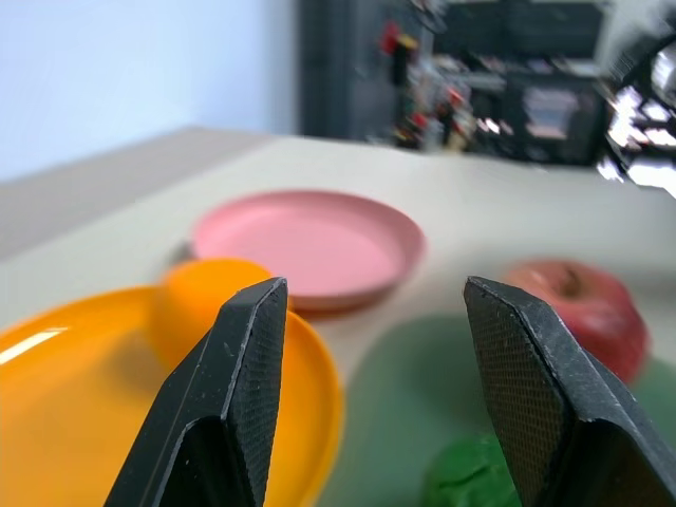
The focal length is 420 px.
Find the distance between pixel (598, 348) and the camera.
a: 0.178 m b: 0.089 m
a
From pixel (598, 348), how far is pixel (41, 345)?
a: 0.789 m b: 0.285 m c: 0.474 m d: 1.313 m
b
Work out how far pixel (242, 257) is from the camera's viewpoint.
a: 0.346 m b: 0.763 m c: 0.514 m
a
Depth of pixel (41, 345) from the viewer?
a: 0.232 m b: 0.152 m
a
